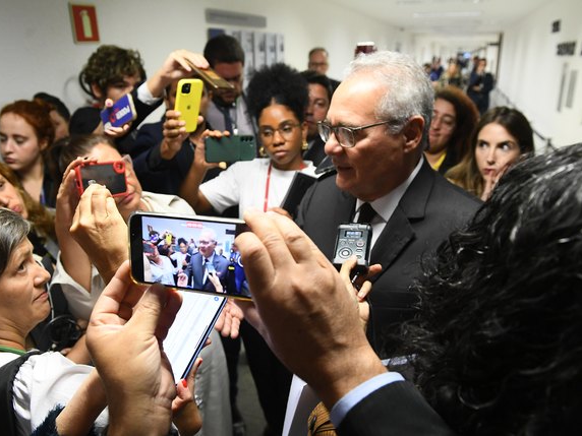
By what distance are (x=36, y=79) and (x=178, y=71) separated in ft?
5.32

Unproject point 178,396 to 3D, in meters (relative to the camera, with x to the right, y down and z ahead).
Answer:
(-0.28, 0.45, 1.05)

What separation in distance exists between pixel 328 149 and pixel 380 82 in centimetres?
28

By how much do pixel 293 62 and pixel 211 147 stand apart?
6.36 metres

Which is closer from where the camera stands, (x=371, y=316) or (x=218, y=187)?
(x=371, y=316)

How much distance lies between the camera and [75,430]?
833 mm

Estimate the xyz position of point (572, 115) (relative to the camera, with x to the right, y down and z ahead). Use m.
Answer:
(4.79, -1.75, 7.22)

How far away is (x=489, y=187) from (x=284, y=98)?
126cm

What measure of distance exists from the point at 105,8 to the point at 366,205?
3359mm

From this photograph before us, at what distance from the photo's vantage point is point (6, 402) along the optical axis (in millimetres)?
917

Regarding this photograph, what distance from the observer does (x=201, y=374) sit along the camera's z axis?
4.86ft

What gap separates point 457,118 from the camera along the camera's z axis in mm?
2937

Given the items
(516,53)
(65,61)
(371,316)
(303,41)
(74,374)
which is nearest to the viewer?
(74,374)

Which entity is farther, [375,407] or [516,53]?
[516,53]

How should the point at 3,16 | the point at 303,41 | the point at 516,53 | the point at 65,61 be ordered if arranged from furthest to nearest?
the point at 516,53 → the point at 303,41 → the point at 65,61 → the point at 3,16

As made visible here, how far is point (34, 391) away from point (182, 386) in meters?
0.33

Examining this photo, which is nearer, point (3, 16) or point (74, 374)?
point (74, 374)

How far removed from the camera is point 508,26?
59.6 ft

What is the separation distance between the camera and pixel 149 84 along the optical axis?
215 centimetres

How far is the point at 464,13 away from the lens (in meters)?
12.8

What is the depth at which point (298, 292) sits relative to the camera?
58cm

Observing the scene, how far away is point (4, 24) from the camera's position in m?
2.76

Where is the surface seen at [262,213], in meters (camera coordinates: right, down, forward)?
(-0.04, -0.01, 0.64)
